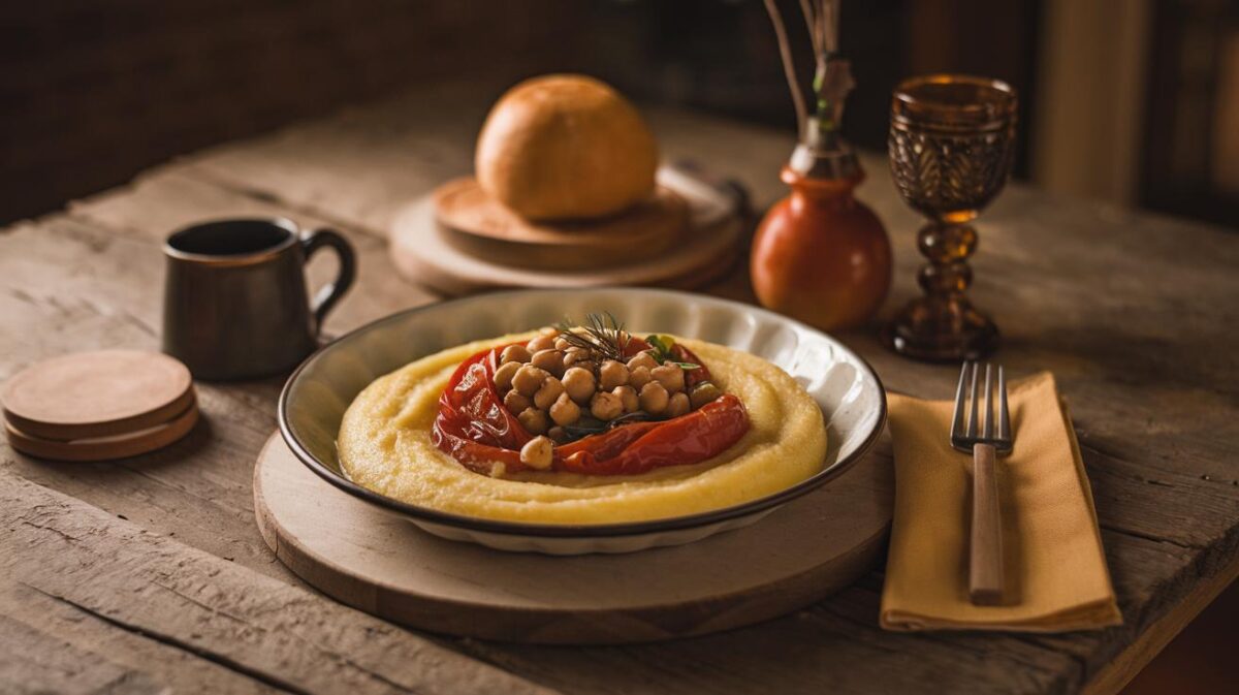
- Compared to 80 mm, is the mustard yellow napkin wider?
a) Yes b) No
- a) Yes
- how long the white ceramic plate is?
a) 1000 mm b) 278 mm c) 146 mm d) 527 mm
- b) 278 mm
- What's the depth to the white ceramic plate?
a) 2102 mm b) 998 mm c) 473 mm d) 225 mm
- b) 998 mm
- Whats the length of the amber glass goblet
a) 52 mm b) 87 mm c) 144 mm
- c) 144 mm
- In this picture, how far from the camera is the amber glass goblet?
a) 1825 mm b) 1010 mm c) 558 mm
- b) 1010 mm
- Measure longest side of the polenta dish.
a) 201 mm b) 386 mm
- a) 201 mm
